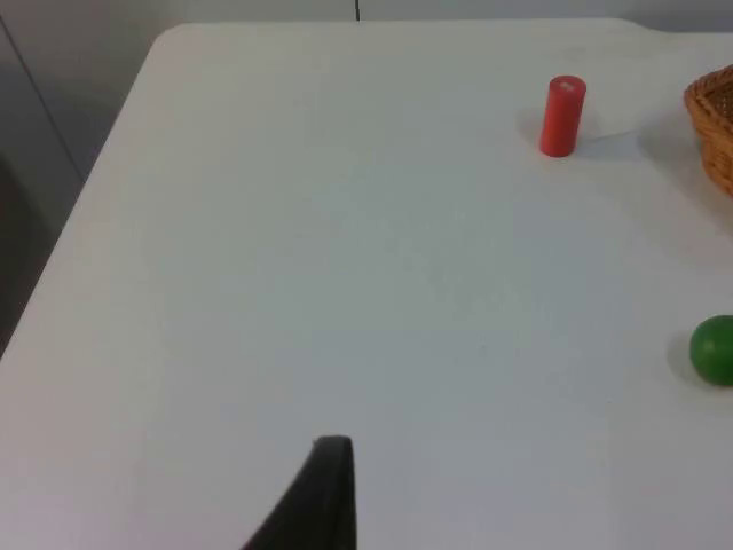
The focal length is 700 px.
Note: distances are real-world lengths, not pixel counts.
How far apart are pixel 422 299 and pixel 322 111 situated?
0.811ft

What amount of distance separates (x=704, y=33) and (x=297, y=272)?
534mm

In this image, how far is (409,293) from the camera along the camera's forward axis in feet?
1.67

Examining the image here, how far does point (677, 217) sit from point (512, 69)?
0.773 feet

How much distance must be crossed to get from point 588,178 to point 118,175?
39.7 cm

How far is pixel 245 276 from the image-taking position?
0.53 metres

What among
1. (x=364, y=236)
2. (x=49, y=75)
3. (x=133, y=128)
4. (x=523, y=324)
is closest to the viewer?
(x=523, y=324)

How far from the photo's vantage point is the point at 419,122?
64.3cm

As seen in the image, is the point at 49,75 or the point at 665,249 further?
the point at 49,75

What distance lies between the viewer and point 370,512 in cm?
40.2

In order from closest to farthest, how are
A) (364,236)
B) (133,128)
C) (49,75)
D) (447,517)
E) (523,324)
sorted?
(447,517), (523,324), (364,236), (133,128), (49,75)

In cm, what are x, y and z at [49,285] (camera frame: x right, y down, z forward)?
(-23.9, -0.1, 52.7)

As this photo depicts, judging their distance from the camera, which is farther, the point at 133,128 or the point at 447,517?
the point at 133,128

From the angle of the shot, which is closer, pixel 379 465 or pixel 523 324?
pixel 379 465

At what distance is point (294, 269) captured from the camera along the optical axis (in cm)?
52.8

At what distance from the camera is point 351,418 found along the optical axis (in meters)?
0.44

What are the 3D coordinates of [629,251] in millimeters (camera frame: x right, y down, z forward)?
(192, -27, 527)

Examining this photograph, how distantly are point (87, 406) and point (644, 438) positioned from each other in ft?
1.14

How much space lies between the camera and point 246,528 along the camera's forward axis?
399mm

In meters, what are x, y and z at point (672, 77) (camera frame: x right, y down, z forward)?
(0.285, -0.199, 0.671)

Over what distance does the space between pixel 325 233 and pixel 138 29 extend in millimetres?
412

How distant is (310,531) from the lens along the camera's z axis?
11.6 centimetres

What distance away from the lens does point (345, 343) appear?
481 mm
